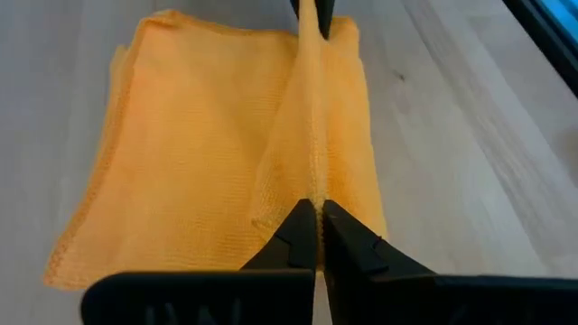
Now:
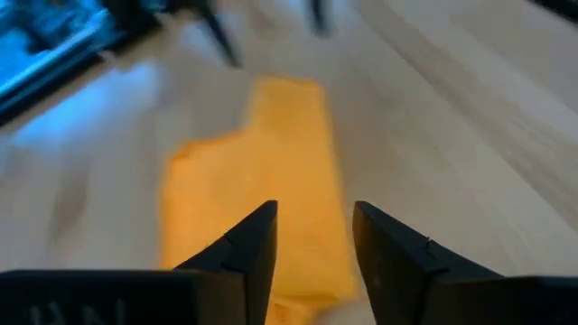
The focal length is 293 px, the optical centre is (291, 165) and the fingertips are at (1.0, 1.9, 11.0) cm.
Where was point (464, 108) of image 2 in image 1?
[460, 97]
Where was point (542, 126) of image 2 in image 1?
[518, 138]
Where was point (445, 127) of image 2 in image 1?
[440, 108]
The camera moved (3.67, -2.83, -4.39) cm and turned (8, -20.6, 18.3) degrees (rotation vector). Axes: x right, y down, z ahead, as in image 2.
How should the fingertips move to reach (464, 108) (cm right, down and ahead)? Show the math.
Match in image 1: (460, 97)
Lens distortion: small
With the camera's turn undone = (460, 97) rotated by (-8, 20.6, -18.3) degrees = (594, 41)
Disparity in x = 594 − 464 = 130 px
Pixels from centre = 594 − 291 = 303 px
Depth = (focal length × move right − pixels from centre × move ahead) / disparity = (293 × 3.67 − 303 × (-4.39)) / 130 = (1075.31 − (-1330.17)) / 130 = 2405.48 / 130 = 18.5 cm
Right of the camera = (x − centre x) × depth / focal length = (464 − 291) × 18.5 / 293 = 10.9 cm
Down from the camera = (y − centre y) × depth / focal length = (108 − 165) × 18.5 / 293 = -3.6 cm
Offset = (right, down, depth) − fingertips = (10.9, -3.6, 18.5) − (1.0, 1.9, 11.0) = (9.9, -5.5, 7.5) cm
Would closing now pinch that exact spot? no
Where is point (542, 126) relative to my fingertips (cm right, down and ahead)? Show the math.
Match in image 1: (518, 138)
Lens distortion: small
With the camera's turn undone = (518, 138) rotated by (-8, 20.6, -18.3) degrees = (725, 53)
Disparity in x = 725 − 542 = 183 px
Pixels from centre = 725 − 291 = 434 px
Depth = (focal length × move right − pixels from centre × move ahead) / disparity = (293 × 3.67 − 434 × (-4.39)) / 183 = (1075.31 − (-1905.26)) / 183 = 2980.57 / 183 = 16.3 cm
Right of the camera = (x − centre x) × depth / focal length = (542 − 291) × 16.3 / 293 = 14.0 cm
Down from the camera = (y − centre y) × depth / focal length = (126 − 165) × 16.3 / 293 = -2.2 cm
Offset = (right, down, depth) − fingertips = (14.0, -2.2, 16.3) − (1.0, 1.9, 11.0) = (13.0, -4.1, 5.3) cm
Would closing now pinch that exact spot? no
